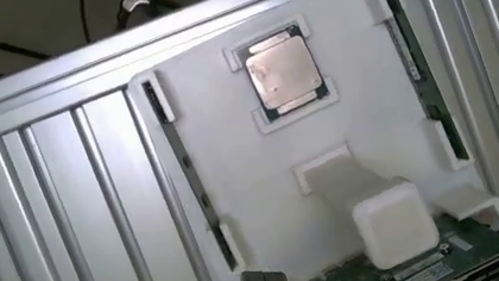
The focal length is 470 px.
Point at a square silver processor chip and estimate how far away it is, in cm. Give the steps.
Position in the image: (282, 68)
Edge pixels: (268, 39), (299, 105)
Apparent size = sqrt((299 - 268)^2 + (105 - 39)^2) = 73 px
Real size ≈ 4.9 cm
Distance from the camera = focal length * real size / apparent size = 470 * 4.9 / 73 = 31.5 cm
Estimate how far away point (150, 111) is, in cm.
29.8
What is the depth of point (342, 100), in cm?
32.5
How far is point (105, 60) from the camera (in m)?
0.332
